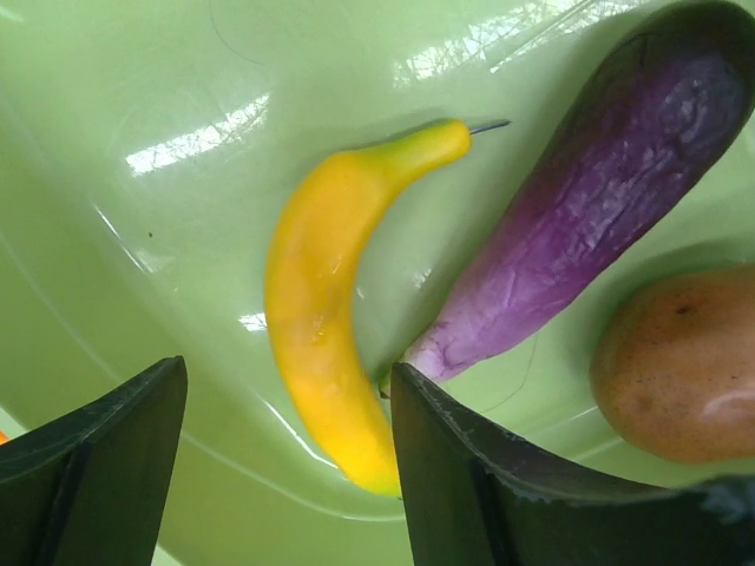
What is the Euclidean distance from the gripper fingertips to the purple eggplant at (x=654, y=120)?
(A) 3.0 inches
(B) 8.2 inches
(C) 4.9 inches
C
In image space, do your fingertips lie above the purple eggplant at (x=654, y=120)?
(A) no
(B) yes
A
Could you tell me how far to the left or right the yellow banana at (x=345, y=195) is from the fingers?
0.7 inches to the right
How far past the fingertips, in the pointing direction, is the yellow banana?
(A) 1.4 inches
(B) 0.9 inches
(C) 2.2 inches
C
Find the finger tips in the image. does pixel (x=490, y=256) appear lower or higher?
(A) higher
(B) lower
A
